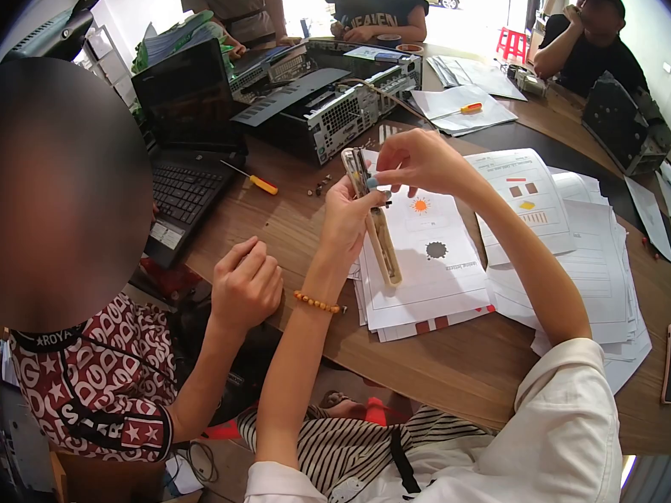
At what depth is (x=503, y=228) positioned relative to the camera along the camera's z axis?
8.25 inches

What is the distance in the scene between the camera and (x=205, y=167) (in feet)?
1.566

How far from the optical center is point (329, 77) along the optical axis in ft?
1.469

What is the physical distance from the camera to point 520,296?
0.266 m

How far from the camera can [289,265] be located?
356mm

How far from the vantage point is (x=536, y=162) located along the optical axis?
315 mm

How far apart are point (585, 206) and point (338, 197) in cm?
37.6

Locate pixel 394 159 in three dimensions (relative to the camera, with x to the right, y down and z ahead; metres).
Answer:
(0.068, -0.106, 0.286)

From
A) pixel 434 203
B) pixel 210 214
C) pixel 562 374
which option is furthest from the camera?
pixel 210 214

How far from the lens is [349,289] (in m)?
0.324

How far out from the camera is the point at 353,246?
0.924 feet

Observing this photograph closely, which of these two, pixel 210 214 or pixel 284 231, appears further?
pixel 210 214

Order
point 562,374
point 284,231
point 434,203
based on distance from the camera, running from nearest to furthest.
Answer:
point 562,374, point 434,203, point 284,231

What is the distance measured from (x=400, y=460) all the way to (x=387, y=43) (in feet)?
3.678

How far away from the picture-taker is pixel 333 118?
0.382 m

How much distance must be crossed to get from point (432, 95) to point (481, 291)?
451mm

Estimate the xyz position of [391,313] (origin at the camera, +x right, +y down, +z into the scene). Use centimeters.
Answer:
(6.4, 7.1, 29.1)

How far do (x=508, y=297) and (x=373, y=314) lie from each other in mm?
171

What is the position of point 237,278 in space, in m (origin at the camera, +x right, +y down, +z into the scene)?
(-0.108, 0.030, 0.276)

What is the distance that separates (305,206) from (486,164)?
30.3 centimetres

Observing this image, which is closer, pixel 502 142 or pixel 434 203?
pixel 434 203

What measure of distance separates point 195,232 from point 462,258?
1.376ft
